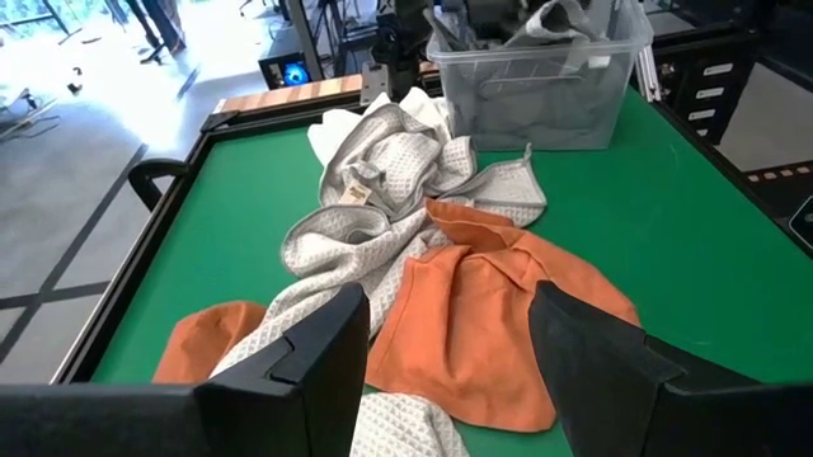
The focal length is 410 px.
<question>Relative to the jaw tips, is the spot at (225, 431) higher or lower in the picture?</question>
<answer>Lower</answer>
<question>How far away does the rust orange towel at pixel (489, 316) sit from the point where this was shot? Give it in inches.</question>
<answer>13.5 inches</answer>
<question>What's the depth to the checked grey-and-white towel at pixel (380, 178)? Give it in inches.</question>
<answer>18.7 inches</answer>
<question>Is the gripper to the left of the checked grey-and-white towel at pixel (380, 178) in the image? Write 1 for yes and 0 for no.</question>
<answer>0</answer>
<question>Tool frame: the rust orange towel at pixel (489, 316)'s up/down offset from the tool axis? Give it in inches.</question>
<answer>Down 5.0 inches</answer>
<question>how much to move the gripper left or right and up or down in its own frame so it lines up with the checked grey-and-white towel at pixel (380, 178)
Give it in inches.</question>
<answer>Left 1.8 inches; down 1.9 inches</answer>
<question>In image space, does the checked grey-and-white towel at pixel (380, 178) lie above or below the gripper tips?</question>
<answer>Above</answer>
